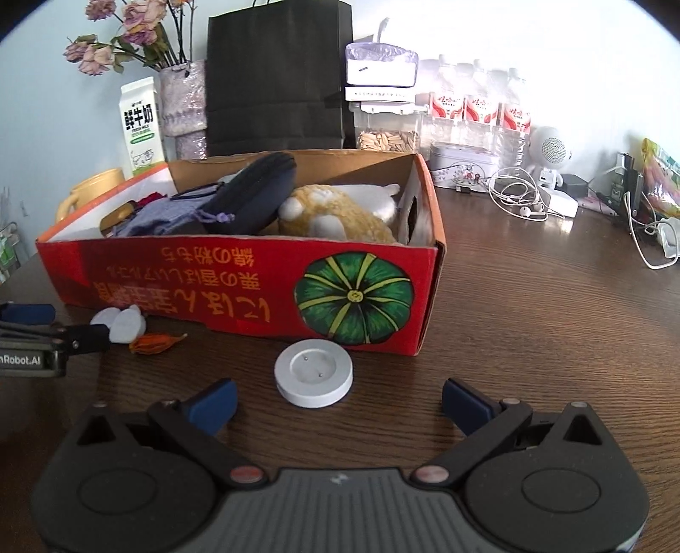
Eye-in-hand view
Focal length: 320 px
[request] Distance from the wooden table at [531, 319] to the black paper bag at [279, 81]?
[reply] 49.9 centimeters
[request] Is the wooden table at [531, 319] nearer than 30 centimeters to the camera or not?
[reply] yes
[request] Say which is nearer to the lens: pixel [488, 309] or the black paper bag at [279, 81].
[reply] pixel [488, 309]
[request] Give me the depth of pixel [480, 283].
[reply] 24.0 centimeters
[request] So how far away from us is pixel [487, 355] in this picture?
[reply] 17.9 centimeters
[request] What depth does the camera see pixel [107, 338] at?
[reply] 17.2 centimeters
